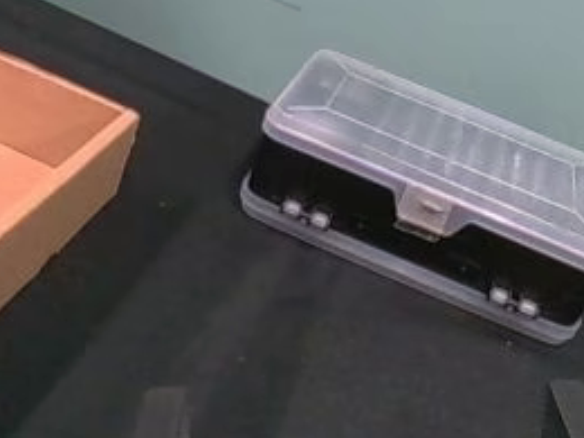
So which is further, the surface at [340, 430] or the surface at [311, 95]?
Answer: Probably the surface at [311, 95].
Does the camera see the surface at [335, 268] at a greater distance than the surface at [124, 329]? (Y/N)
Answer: Y
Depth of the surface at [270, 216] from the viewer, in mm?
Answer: 384 millimetres, roughly.
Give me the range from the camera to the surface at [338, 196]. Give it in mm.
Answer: Its depth is about 372 millimetres.
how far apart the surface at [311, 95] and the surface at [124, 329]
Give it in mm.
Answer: Somewhere around 136 millimetres.
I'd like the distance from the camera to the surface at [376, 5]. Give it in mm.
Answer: That's 714 millimetres.
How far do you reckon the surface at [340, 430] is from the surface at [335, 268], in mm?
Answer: roughly 88 millimetres
